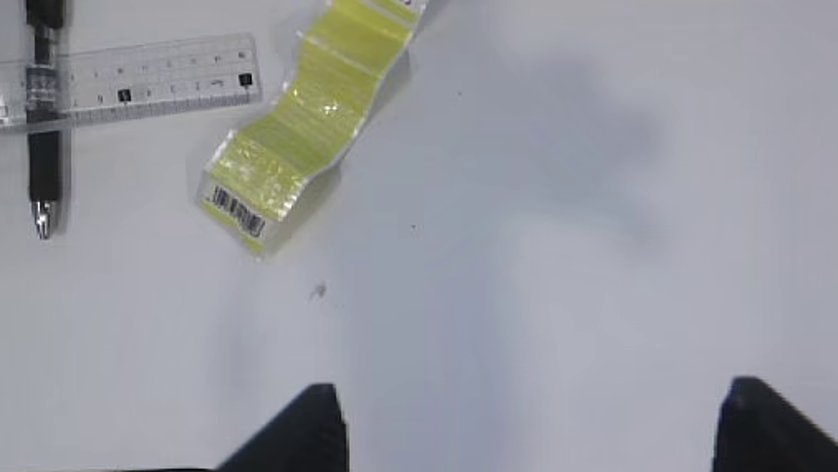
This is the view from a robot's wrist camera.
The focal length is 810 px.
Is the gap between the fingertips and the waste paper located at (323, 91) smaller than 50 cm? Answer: yes
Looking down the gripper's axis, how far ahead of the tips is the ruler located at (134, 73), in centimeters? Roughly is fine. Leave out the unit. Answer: 25
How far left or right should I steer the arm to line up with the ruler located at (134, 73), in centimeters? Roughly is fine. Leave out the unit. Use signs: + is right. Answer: -16
